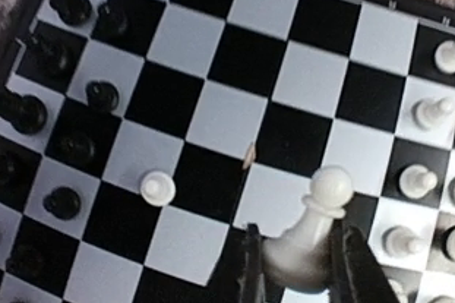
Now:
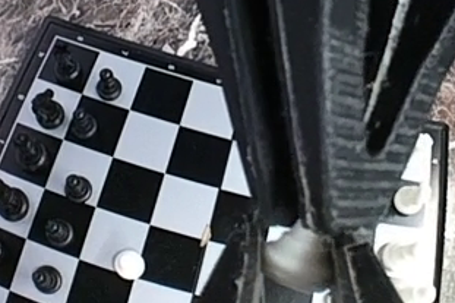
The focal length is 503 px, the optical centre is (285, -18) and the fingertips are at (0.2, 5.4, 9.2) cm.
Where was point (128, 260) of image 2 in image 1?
[156, 182]
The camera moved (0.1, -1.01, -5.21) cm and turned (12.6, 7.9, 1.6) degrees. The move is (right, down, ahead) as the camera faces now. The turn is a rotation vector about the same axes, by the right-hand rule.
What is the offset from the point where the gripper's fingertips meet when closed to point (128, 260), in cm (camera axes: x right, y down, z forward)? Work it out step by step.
Match in image 1: (156, 182)
Lens distortion: too large to triangulate
Depth by eye ≈ 22.8 cm
Right of the camera ≈ -8.3 cm
Down from the camera ≈ 14.6 cm
From the fingertips = (right, down, depth) - fingertips = (-8.3, 14.6, 22.8) - (0.2, 5.4, 9.2) = (-8.5, 9.2, 13.6) cm
Between the fingers? no
